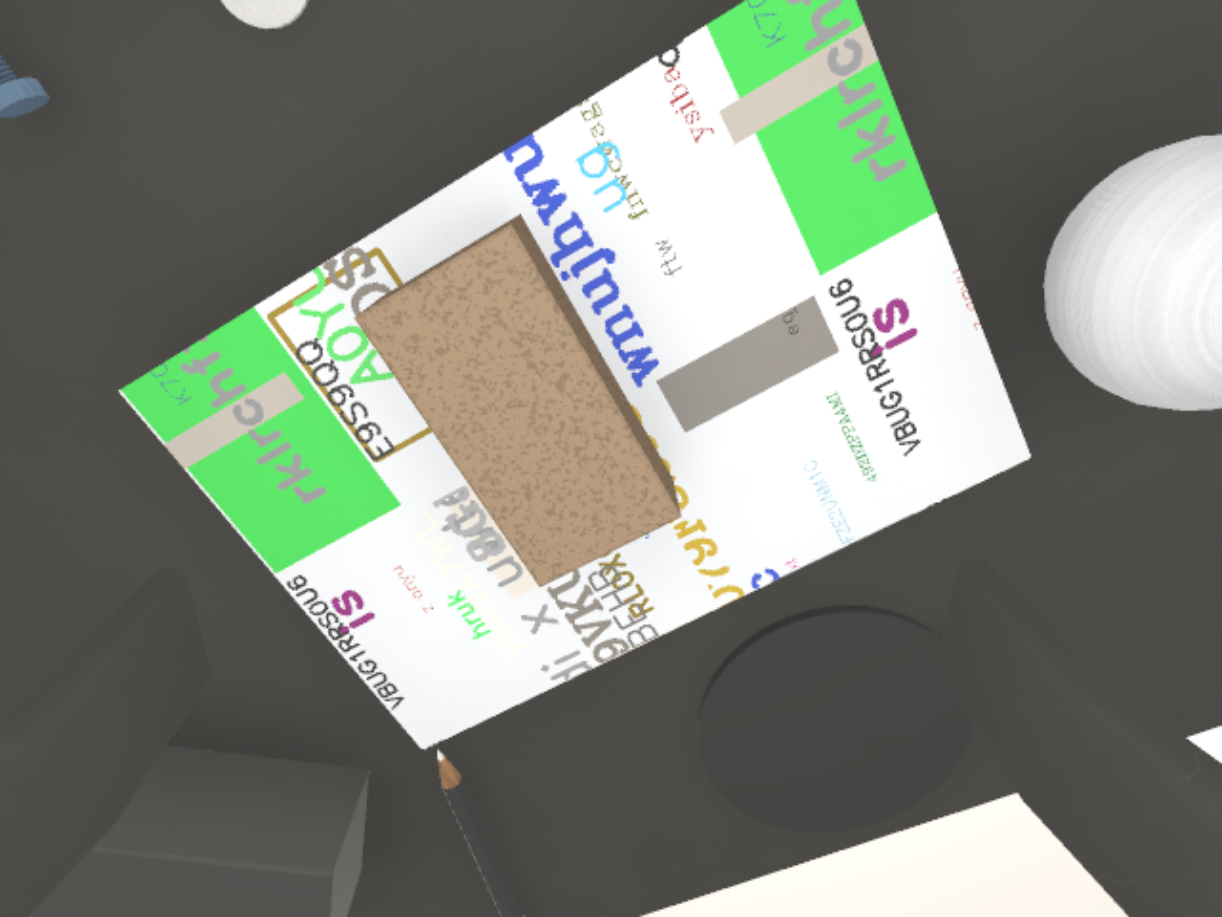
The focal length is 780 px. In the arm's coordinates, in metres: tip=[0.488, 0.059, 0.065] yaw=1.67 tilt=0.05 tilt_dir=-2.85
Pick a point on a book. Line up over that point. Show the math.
Book: at (711, 319)
Going straight down, the gripper lands at: (583, 435)
Offset right in the picture ~ 0.032 m
Offset up in the picture ~ 0.022 m
Picture right, in the arm's axes = (cos(yaw), sin(yaw)) = (cos(1.67), sin(1.67)) = (-0.099, 0.995)
Picture up, in the arm's axes = (-sin(yaw), cos(yaw)) = (-0.995, -0.099)
Move = offset right * picture right + offset up * picture up = 0.032 * (-0.099, 0.995) + 0.022 * (-0.995, -0.099) = (-0.025, 0.030) m
New position = tip + move = (0.488, 0.059) + (-0.025, 0.030) = (0.463, 0.089) m
Length of the move = sqrt((-0.025)**2 + 0.030**2) = 0.039 m
Lined up to begin with (within 0.02 m)? 0.039 >= 0.02, so no
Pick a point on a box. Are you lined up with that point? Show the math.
Box: at (524, 402)
Going straight down, the gripper lands at: (583, 435)
Offset right in the picture ~ -0.013 m
Offset up in the picture ~ 0.008 m
Picture right, in the arm's axes = (cos(yaw), sin(yaw)) = (cos(1.67), sin(1.67)) = (-0.099, 0.995)
Picture up, in the arm's axes = (-sin(yaw), cos(yaw)) = (-0.995, -0.099)
Move = offset right * picture right + offset up * picture up = -0.013 * (-0.099, 0.995) + 0.008 * (-0.995, -0.099) = (-0.007, -0.014) m
New position = tip + move = (0.488, 0.059) + (-0.007, -0.014) = (0.481, 0.045) m
Length of the move = sqrt((-0.007)**2 + (-0.014)**2) = 0.016 m
Lined up (within 0.02 m)? 0.016 < 0.02, so yes
